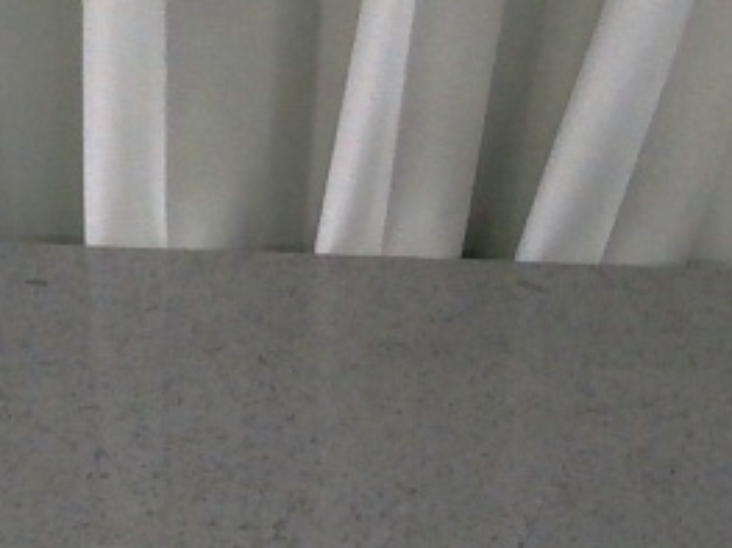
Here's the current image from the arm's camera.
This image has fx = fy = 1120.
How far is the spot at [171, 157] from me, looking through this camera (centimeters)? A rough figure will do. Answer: Its depth is about 61 centimeters.
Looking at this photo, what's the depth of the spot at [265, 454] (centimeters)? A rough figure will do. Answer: I'd estimate 51 centimeters.
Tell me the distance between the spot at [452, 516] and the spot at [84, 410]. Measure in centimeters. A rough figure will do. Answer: Looks like 18 centimeters.
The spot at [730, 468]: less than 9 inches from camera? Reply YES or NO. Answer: NO.
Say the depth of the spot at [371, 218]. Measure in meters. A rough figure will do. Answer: 0.64 meters from the camera.
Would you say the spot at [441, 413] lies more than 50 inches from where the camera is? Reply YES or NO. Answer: NO.
